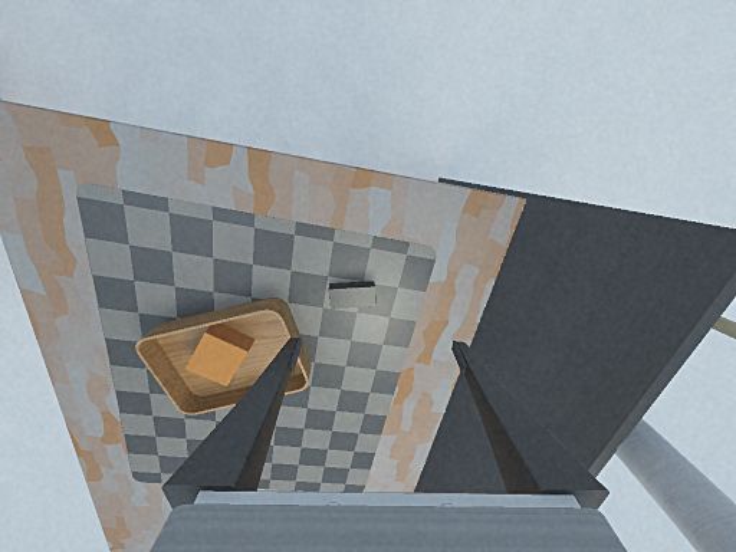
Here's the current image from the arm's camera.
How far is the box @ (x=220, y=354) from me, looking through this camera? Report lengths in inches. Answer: I'd say 14.8 in.
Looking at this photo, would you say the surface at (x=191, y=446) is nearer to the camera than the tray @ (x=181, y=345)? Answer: nope
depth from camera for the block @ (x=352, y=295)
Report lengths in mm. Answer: 367 mm or so.
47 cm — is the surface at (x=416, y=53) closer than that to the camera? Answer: nope
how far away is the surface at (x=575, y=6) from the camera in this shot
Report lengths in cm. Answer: Depth: 95.1 cm.
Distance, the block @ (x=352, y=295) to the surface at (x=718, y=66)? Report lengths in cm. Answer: They're about 175.3 cm apart.
